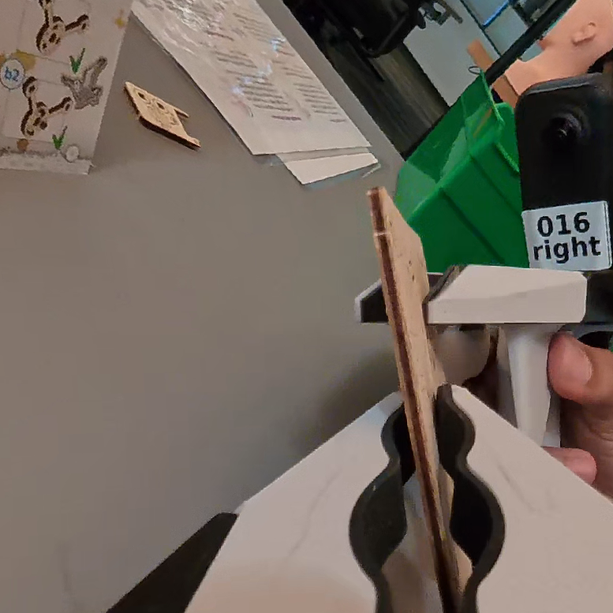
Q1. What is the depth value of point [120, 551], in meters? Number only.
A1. 0.146

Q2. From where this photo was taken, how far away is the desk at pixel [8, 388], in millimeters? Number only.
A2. 161

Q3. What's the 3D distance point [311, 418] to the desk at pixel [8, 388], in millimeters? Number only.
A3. 103

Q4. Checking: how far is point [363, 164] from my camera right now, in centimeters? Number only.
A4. 50.8

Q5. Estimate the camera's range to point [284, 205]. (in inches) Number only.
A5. 13.7

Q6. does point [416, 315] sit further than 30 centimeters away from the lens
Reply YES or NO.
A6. NO

